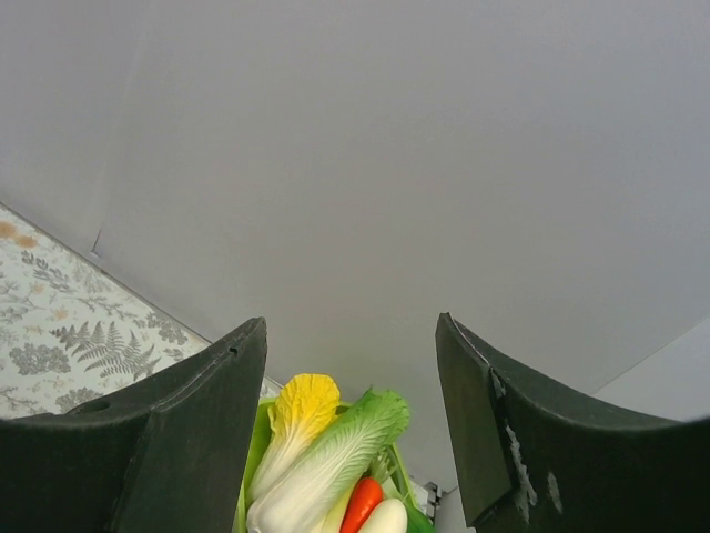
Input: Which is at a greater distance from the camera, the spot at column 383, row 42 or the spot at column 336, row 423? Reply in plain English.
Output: The spot at column 336, row 423 is farther.
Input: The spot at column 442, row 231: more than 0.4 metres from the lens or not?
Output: yes
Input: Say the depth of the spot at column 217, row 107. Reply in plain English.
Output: That's 0.601 metres.
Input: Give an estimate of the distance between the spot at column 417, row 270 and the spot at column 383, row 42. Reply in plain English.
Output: About 0.302 metres.
